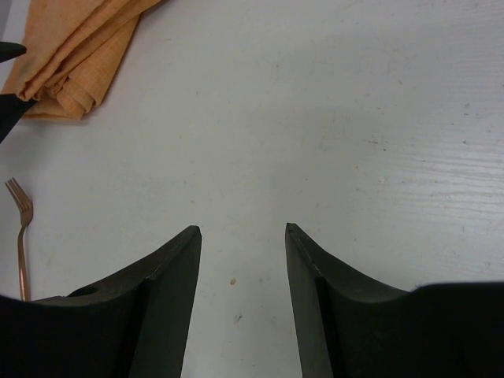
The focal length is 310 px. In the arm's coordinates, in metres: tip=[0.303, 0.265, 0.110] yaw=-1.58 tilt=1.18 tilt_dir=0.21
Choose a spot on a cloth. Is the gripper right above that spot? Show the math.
Cloth: pixel (75, 41)
Going straight down, the gripper lands at: (299, 242)
Error right in the picture: about -0.204 m
Error up in the picture: about 0.204 m
Picture right, in the arm's axes = (cos(yaw), sin(yaw)) = (cos(-1.58), sin(-1.58)) = (-0.009, -1.000)
Picture up, in the arm's axes = (-sin(yaw), cos(yaw)) = (1.000, -0.009)
Move = error right * picture right + error up * picture up = -0.204 * (-0.009, -1.000) + 0.204 * (1.000, -0.009) = (0.206, 0.202) m
New position = tip + move = (0.303, 0.265) + (0.206, 0.202) = (0.509, 0.467) m
Length of the move = sqrt(0.206^2 + 0.202^2) = 0.289 m
Lined up (within 0.02 m)? 0.289 >= 0.02, so no
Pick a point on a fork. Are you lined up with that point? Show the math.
Fork: pixel (24, 202)
Going straight down, the gripper lands at: (299, 242)
Error right in the picture: about -0.361 m
Error up in the picture: about 0.066 m
Picture right, in the arm's axes = (cos(yaw), sin(yaw)) = (cos(-1.58), sin(-1.58)) = (-0.009, -1.000)
Picture up, in the arm's axes = (-sin(yaw), cos(yaw)) = (1.000, -0.009)
Move = error right * picture right + error up * picture up = -0.361 * (-0.009, -1.000) + 0.066 * (1.000, -0.009) = (0.069, 0.360) m
New position = tip + move = (0.303, 0.265) + (0.069, 0.360) = (0.372, 0.625) m
Length of the move = sqrt(0.069^2 + 0.360^2) = 0.367 m
Lined up (within 0.02 m)? 0.367 >= 0.02, so no
